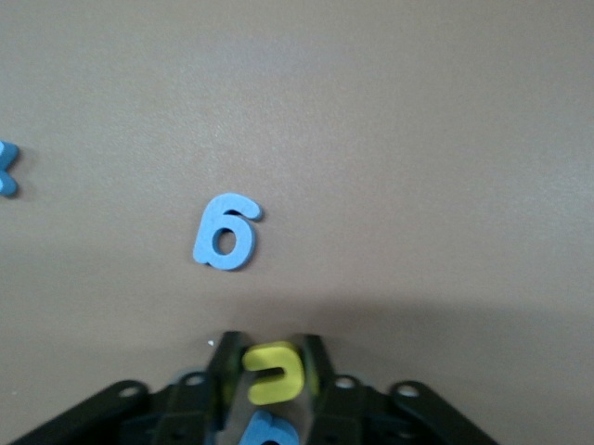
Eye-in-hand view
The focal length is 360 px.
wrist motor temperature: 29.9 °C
In this picture, how far from the camera is the blue letter @ (x=266, y=430) (inches)? Reply in plain English.
5.9in.

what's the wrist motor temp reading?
The wrist motor is at 29.9 °C.

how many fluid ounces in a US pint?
16 fl oz

Which one is closer up, pixel (x=417, y=415) or pixel (x=418, y=262)? Reply in plain English.
That's pixel (x=417, y=415).

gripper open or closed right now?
partly closed, with a yellow piece between the fingers

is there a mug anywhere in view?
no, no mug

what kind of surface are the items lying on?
They're on a plain, smooth beige-grey surface.

